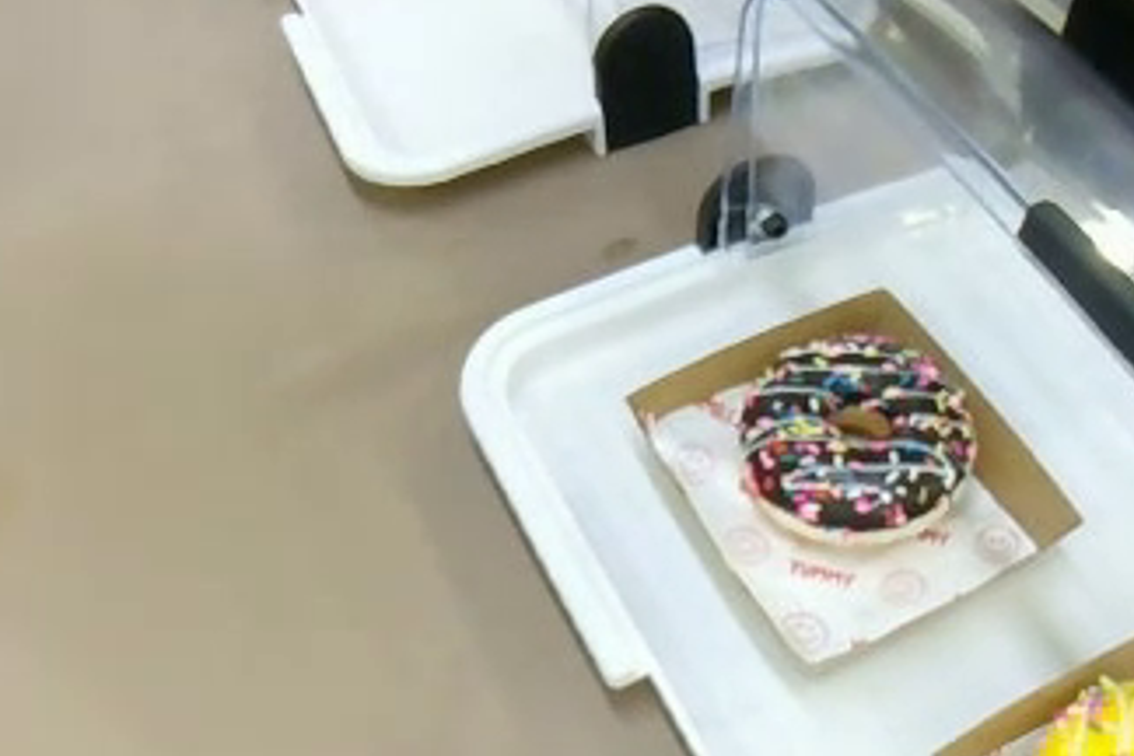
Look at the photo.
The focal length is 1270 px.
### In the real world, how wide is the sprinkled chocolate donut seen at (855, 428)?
9.1 centimeters.

